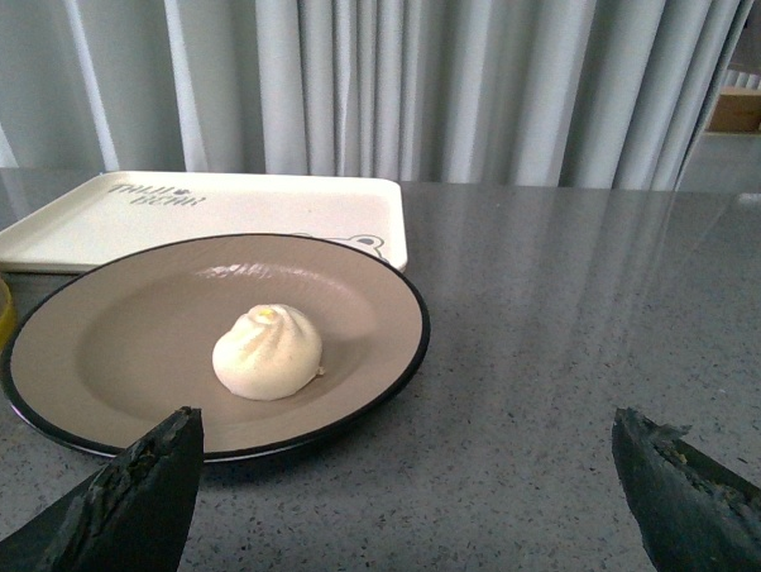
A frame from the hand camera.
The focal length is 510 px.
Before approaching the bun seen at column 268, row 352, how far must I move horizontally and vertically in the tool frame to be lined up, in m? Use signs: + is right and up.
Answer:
-0.052, -0.071
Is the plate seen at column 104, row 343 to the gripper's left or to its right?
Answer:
left
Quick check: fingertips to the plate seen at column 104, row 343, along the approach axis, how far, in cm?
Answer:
16.5
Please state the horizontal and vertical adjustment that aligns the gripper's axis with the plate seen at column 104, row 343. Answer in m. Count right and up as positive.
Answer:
-0.155, -0.092
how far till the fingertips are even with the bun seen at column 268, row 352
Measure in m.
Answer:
0.127
